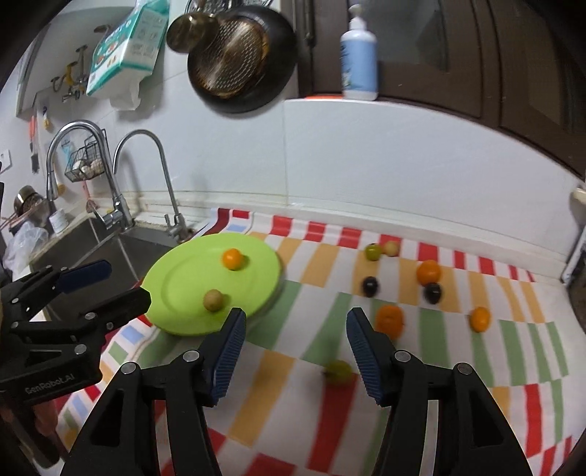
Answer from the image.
**Estimate how far from the lens the green plate at pixel (172, 278) is. (in cm)**
32.8 cm

**Verify: point (174, 152) has smaller depth from the camera than point (324, 88). (yes/no)**
no

**So how far away from us is point (401, 320) in this picture? (in cm)**
22.2 cm

**Range to the tan round fruit at pixel (213, 299)? (in cm)**
26.8 cm

**Estimate the camera's range to point (156, 171). (in cm)**
51.3 cm

